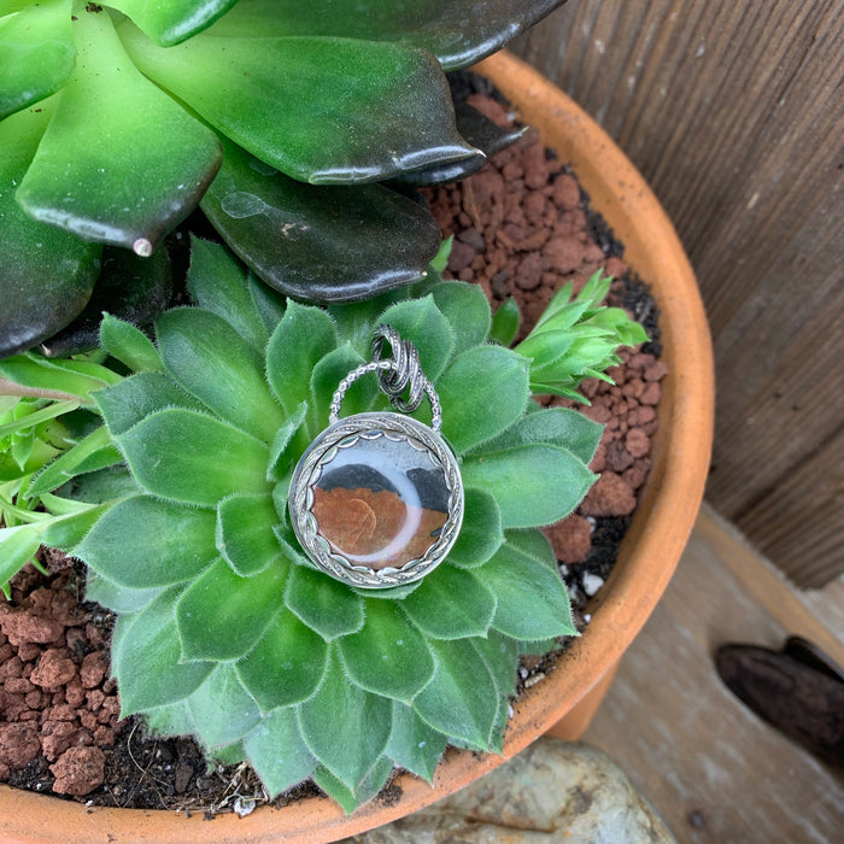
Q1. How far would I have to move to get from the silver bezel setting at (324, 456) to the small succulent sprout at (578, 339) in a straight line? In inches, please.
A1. 2.8 inches

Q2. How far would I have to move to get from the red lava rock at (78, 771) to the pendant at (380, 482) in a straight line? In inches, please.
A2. 3.9 inches

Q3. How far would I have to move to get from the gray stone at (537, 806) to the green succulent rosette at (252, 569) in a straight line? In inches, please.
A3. 5.0 inches

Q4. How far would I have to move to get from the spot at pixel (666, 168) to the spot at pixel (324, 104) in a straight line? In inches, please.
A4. 5.2 inches

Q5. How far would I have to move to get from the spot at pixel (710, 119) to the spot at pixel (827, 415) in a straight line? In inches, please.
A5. 3.6 inches

